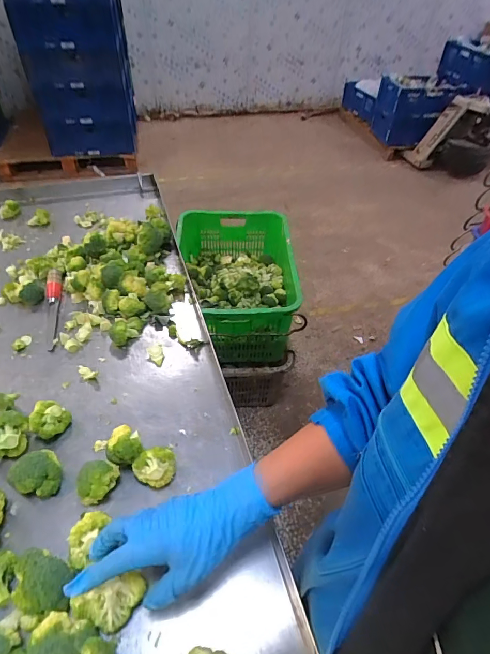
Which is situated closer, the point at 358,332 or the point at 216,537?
the point at 216,537

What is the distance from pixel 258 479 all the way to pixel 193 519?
0.072 meters

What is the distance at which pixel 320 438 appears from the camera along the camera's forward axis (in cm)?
38.3

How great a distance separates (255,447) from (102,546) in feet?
3.439

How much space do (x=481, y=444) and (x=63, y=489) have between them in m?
0.480

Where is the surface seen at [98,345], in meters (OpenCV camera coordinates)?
(-0.251, 0.032, 0.658)

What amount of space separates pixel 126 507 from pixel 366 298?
67.01 inches

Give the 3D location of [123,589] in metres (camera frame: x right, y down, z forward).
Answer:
(-0.121, 0.261, 0.381)

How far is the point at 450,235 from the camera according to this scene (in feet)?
7.501

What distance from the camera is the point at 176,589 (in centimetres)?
35.4

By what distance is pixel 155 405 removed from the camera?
577 millimetres

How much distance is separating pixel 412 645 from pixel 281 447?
0.197 m

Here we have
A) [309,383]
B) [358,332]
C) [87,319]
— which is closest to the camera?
[87,319]

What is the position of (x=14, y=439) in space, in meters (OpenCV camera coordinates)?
(-0.297, 0.145, 0.494)

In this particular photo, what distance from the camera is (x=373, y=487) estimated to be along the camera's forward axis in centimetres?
25.8

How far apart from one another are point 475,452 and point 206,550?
26.5cm

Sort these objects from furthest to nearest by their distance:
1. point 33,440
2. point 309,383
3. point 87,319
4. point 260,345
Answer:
point 309,383 → point 260,345 → point 87,319 → point 33,440

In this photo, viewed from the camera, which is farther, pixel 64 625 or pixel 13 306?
pixel 13 306

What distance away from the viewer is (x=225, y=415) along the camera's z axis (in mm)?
568

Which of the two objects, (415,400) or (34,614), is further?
(34,614)

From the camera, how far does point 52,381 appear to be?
0.602 metres

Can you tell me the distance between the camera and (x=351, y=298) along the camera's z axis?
1.952 m

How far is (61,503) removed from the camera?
47.3cm
